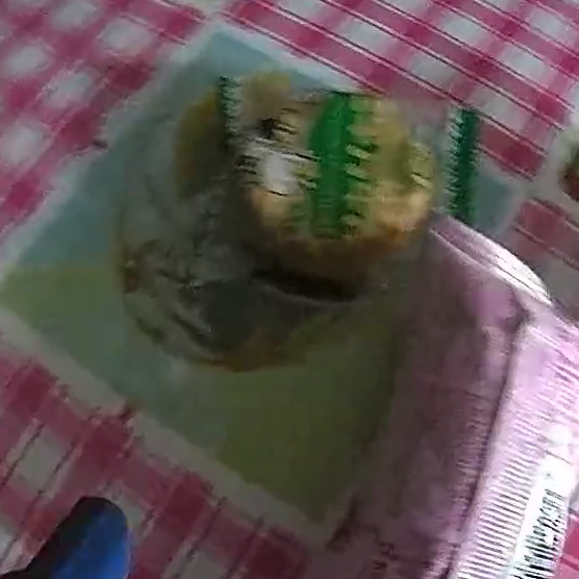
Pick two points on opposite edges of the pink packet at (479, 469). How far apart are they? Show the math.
Real size ≈ 4.5 cm
Endpoints: (378, 433), (568, 502)
Size in pixels = √((568 - 378)² + (502 - 433)²) = 202 px
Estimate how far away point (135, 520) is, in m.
0.149
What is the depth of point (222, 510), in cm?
15.4
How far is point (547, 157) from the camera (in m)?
0.202
